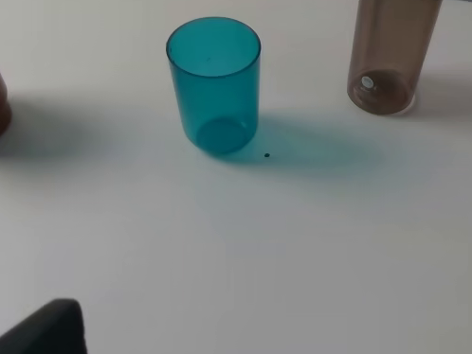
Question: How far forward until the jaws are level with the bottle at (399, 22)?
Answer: Measured along the approach axis, the fingertips are short of the bottle at (399, 22) by 35.3 centimeters.

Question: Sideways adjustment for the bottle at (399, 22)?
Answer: Seen from the wrist camera, the bottle at (399, 22) is offset from the fingertips by 9.4 centimeters right.

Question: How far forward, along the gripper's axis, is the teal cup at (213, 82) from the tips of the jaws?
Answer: The remaining forward travel before the fingers are even with the teal cup at (213, 82) is 30.6 centimeters.

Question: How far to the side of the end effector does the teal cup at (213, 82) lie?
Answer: The lateral offset of the teal cup at (213, 82) from the gripper fingertips is 4.6 centimeters left.

